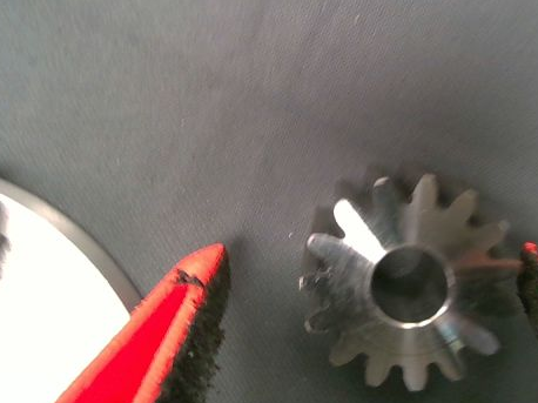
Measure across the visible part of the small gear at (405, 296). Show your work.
True size: about 3.7 cm
Edges: (392, 367), (429, 175)
Size in the image = sqrt((429 - 392)^2 + (367 - 175)^2) = 196 px
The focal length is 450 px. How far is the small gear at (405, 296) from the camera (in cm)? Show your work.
Distance from the camera = focal length * true size / size in the image = 450 * 3.7 / 196 = 8.5 cm
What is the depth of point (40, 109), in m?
0.106
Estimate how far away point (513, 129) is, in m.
0.108
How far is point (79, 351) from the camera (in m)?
0.105
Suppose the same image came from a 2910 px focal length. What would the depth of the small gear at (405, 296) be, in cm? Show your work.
Distance from the camera = focal length * true size / size in the image = 2910 * 3.7 / 196 = 54.9 cm
